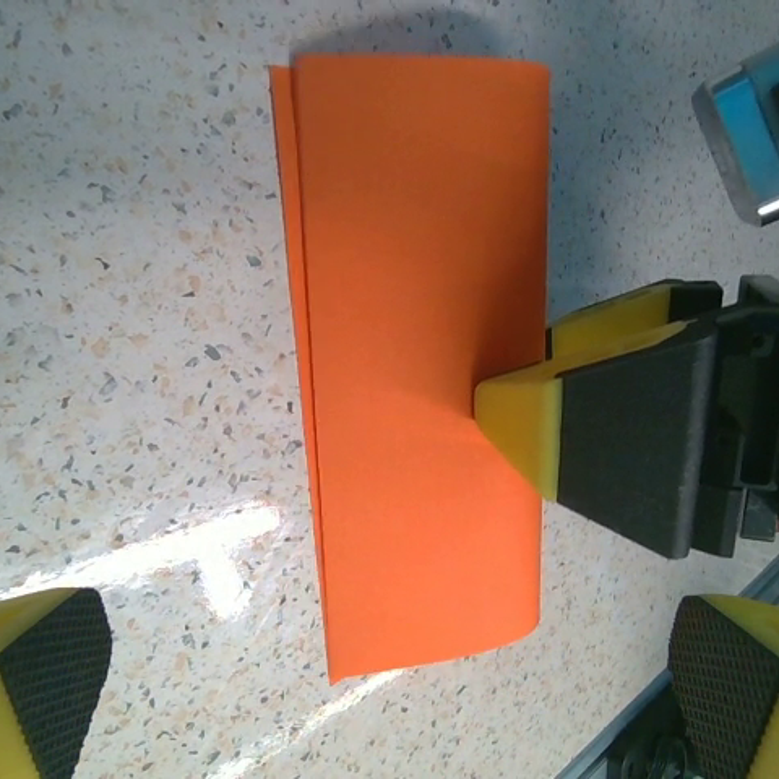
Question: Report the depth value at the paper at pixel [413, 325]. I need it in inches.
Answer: 7.4 inches

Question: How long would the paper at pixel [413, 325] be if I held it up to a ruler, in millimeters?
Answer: 193 millimeters

